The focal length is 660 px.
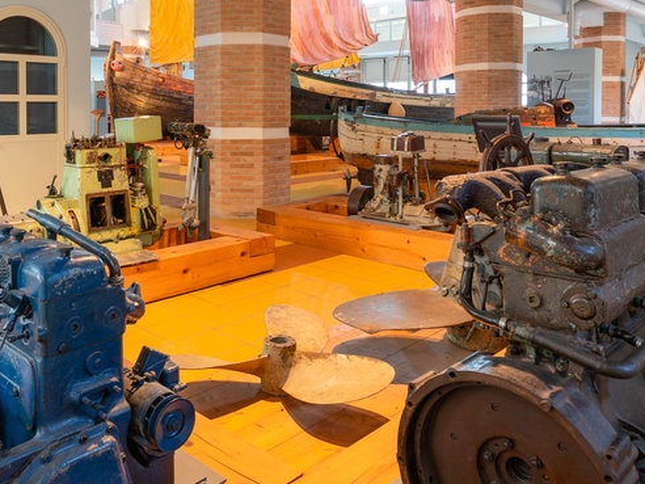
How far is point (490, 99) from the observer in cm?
1282

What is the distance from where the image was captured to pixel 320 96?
46.5 feet

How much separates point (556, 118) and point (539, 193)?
8.67 metres

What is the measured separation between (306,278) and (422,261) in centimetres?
106

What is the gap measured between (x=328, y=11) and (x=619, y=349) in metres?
12.5

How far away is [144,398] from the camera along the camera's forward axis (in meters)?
1.90

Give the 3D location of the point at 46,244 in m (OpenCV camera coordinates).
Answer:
(-0.80, 0.01, 1.86)

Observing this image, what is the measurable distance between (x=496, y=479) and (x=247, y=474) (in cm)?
85

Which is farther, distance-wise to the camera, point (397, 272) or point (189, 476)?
point (397, 272)

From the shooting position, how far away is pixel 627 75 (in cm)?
1901

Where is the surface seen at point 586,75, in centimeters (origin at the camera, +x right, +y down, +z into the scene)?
(459, -295, 1201)

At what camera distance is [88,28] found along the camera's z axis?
698 centimetres

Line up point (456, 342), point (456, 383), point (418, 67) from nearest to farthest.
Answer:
1. point (456, 383)
2. point (456, 342)
3. point (418, 67)

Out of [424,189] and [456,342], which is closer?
[456,342]

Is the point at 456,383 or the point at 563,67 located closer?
the point at 456,383

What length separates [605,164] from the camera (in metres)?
2.35

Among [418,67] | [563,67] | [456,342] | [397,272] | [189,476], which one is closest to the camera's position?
[189,476]

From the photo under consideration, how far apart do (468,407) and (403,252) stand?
4.23 meters

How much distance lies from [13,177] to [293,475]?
17.9ft

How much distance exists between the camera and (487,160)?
3546 millimetres

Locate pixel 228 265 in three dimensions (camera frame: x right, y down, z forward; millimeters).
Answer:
(-780, 188, 5428)

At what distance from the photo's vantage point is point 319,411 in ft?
10.6

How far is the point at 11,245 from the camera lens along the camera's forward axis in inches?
73.2
